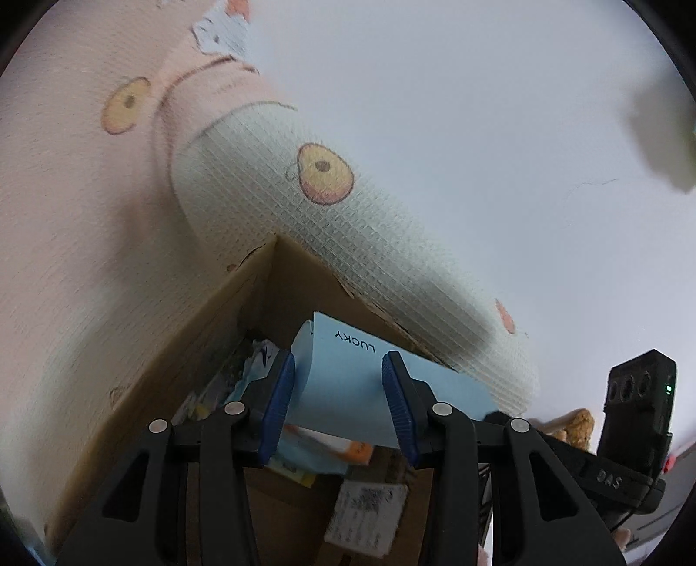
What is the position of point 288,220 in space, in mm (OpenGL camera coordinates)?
(-47, 58, -215)

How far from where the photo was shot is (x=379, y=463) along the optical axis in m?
0.233

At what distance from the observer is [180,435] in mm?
65

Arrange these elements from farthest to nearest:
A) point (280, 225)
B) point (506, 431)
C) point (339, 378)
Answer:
point (280, 225), point (339, 378), point (506, 431)

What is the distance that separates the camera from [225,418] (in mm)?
71

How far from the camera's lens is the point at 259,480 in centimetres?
25.1

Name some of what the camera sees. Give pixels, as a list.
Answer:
- pink cartoon-print mat (78, 227)

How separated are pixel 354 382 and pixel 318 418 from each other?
0.025m

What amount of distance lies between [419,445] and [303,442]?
19.8 centimetres

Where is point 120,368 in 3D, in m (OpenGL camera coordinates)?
(-0.253, -0.089, -0.213)

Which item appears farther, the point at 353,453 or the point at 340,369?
the point at 353,453

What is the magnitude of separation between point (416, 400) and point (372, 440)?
6.3cm

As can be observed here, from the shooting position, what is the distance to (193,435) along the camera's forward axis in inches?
2.57

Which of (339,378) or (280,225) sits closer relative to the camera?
(339,378)

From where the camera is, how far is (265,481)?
0.253m

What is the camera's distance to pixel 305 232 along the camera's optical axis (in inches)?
8.54

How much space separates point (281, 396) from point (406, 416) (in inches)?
1.83

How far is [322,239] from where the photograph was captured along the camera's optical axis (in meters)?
0.218
